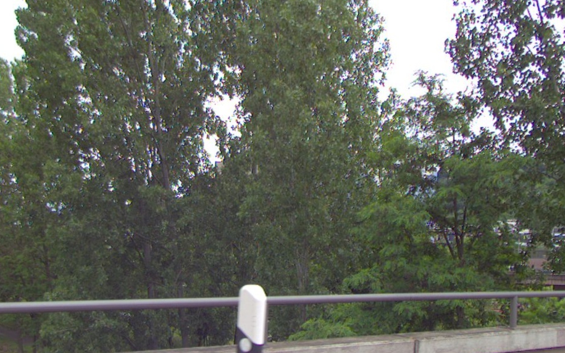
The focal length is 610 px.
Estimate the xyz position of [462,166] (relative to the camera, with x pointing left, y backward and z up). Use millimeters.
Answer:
(-3763, -13623, 153)

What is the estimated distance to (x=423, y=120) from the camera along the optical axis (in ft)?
50.2

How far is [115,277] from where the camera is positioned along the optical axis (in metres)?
26.3

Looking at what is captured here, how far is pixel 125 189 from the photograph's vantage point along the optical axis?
1007 inches

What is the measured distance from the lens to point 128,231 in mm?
23930

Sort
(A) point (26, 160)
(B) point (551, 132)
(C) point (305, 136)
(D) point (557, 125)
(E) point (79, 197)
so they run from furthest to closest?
(A) point (26, 160) > (E) point (79, 197) > (D) point (557, 125) > (B) point (551, 132) > (C) point (305, 136)

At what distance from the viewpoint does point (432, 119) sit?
50.1 feet

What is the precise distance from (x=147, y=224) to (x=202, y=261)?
10.3 ft

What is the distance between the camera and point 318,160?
17.0 m

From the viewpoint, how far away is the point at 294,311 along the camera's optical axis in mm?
17539

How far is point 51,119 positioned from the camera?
2486 cm

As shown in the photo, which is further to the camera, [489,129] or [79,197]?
[79,197]

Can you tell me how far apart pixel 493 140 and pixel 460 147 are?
1710mm

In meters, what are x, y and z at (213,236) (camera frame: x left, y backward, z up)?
(2.49, -21.84, -2.06)

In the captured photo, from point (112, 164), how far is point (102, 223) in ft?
18.7

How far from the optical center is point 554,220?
13.8 m

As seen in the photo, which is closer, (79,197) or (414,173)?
(414,173)

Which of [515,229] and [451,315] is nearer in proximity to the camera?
[451,315]

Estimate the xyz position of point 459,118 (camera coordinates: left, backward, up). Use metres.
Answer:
(-4.00, -14.93, 1.23)

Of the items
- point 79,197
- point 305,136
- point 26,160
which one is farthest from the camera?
point 26,160

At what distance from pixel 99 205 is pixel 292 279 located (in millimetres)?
8158

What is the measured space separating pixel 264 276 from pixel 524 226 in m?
7.11

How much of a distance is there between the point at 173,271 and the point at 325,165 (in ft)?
43.1
